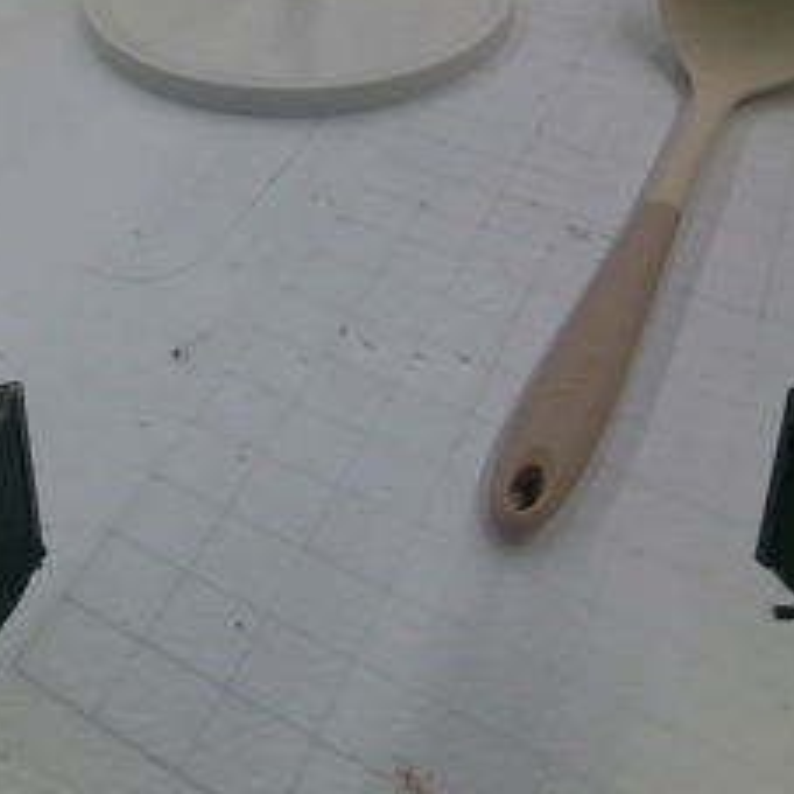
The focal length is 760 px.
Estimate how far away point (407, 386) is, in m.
0.228
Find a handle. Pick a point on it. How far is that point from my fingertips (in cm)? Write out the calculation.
Where the fingertips would meet: pixel (386, 424), depth ~ 11.4 cm
Handle: pixel (564, 403), depth ~ 20.6 cm
Ahead = object depth - fingertip depth = 20.6 - 11.4 = 9.2 cm
Right of the fingertips ~ 5.6 cm
Down from the fingertips ~ 0.1 cm
Straight-line distance = sqrt(ahead**2 + right**2 + down**2) = sqrt(9.2**2 + 5.6**2 + 0.1**2) = 10.8 cm
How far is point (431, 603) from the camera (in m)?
0.187
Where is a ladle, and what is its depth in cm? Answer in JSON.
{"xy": [767, 15], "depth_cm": 31.5}
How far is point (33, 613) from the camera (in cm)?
18.5
